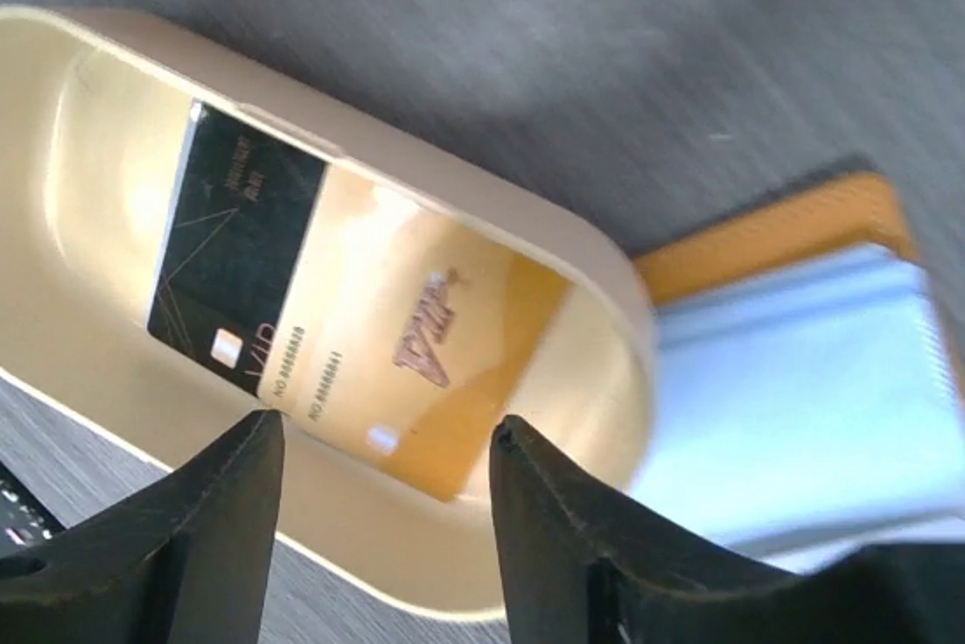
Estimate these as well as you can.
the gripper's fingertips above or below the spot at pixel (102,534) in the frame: Above.
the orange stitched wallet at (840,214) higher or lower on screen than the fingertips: Higher.
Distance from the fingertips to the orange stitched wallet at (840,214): 4 inches.
